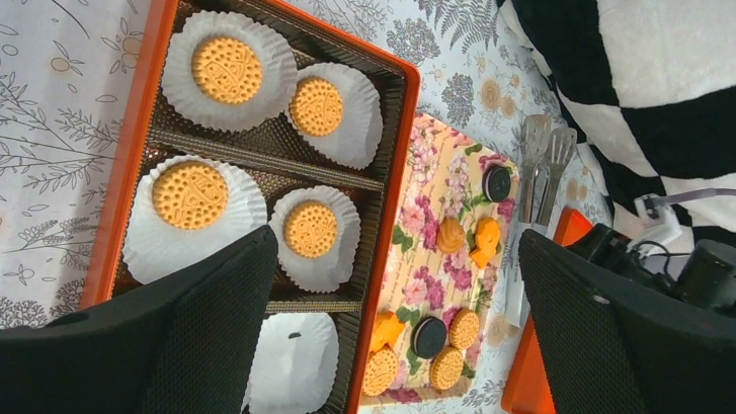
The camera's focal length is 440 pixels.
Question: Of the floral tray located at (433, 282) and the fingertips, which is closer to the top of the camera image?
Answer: the fingertips

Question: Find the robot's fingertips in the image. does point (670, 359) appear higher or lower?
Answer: lower

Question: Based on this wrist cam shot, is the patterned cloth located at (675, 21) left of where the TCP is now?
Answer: no

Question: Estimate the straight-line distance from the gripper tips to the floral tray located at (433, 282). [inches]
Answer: 14.0 inches

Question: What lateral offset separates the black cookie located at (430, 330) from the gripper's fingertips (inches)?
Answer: 1.2 inches right

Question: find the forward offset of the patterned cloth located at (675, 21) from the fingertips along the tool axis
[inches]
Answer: 12.4 inches

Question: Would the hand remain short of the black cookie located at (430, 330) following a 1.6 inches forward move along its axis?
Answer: yes

